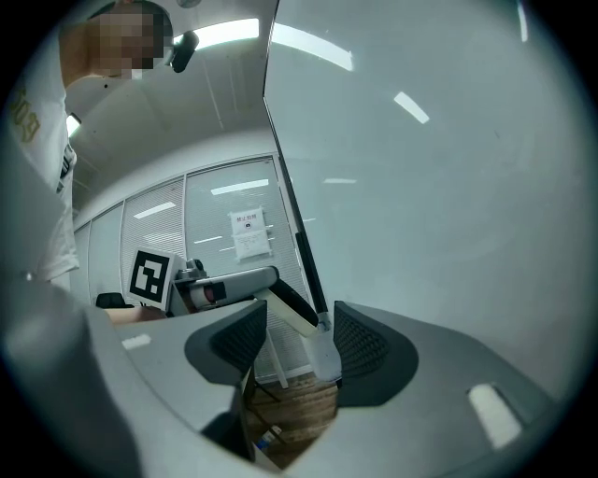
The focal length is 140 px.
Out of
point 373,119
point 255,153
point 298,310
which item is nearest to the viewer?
point 373,119

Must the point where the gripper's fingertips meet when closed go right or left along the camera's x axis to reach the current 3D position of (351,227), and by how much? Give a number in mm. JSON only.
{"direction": "right", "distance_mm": 64}

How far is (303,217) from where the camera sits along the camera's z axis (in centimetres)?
27.8

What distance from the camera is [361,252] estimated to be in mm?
141

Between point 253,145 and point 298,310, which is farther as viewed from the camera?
point 253,145

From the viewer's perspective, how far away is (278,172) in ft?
4.78

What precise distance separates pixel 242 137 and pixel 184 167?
0.80 metres

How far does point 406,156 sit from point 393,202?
0.03 metres

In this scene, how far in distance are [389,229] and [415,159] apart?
55mm

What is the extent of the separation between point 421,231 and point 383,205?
0.119 ft

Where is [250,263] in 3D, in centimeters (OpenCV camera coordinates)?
(-43.1, 24.3, 122.1)

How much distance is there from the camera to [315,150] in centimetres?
17.7

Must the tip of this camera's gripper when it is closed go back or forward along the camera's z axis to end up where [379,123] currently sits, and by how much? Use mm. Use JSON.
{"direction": "back", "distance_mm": 26}

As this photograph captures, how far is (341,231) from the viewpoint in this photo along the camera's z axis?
0.551ft

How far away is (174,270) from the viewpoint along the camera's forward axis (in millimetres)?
129

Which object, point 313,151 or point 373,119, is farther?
point 313,151

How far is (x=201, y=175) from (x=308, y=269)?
170.9 cm

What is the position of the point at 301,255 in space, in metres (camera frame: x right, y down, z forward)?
(0.005, 0.040, 0.300)

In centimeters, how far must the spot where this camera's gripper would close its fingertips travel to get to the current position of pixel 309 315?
7.8

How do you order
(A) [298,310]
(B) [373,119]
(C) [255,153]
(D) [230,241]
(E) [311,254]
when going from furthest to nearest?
1. (C) [255,153]
2. (D) [230,241]
3. (E) [311,254]
4. (A) [298,310]
5. (B) [373,119]

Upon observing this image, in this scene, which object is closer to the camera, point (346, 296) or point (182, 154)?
point (346, 296)

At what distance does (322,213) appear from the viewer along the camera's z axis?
20.2 cm

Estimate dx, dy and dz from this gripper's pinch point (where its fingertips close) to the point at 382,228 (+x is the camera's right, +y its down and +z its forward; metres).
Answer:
(0.077, -0.060, 0.001)

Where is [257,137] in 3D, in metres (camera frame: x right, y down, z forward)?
(-0.518, -1.241, 1.517)

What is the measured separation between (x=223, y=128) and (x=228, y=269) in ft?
6.01

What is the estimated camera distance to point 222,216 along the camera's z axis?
50.26 inches

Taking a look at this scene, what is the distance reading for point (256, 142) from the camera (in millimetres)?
1498
